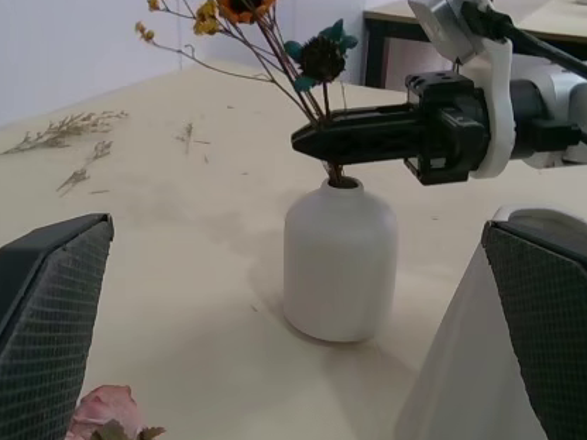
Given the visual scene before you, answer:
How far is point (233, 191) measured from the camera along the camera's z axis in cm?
54.7

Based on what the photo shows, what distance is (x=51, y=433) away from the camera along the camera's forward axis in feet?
0.240

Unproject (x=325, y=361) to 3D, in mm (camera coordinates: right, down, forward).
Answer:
(18, 85, 339)

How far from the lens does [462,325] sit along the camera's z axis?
226 millimetres

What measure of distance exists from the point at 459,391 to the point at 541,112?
171 millimetres

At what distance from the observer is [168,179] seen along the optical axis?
560 mm

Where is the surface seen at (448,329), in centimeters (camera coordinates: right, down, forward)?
(6.3, 4.5, 23.6)

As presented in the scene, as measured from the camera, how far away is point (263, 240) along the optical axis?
466mm

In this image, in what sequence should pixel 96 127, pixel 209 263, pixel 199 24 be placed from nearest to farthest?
pixel 199 24 < pixel 209 263 < pixel 96 127

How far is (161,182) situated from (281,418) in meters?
0.319

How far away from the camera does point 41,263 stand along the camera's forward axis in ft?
0.242

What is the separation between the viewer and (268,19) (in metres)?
0.317

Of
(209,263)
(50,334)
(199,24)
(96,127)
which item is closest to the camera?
(50,334)

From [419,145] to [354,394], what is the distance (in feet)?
0.466

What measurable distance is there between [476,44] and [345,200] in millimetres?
108

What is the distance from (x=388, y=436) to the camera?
0.966ft

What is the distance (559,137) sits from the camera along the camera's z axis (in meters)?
0.312

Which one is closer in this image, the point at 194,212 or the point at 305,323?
the point at 305,323

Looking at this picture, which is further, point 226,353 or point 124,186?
point 124,186

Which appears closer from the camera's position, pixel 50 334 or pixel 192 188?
pixel 50 334

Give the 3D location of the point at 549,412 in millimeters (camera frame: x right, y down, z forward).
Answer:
(37, 28, 84)

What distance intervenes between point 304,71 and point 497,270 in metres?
0.226

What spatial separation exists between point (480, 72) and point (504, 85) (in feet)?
0.044
